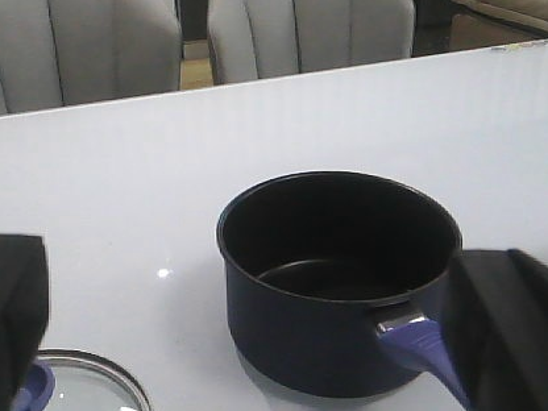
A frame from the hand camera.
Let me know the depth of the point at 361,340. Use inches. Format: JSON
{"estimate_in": 15.9}
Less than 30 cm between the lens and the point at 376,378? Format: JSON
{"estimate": false}
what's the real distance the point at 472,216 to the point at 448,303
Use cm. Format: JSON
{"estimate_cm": 55.8}
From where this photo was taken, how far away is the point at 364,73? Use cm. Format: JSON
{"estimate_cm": 99.9}
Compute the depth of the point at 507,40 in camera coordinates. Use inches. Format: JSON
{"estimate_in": 68.9}
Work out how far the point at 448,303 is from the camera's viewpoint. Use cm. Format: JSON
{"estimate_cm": 10.3}
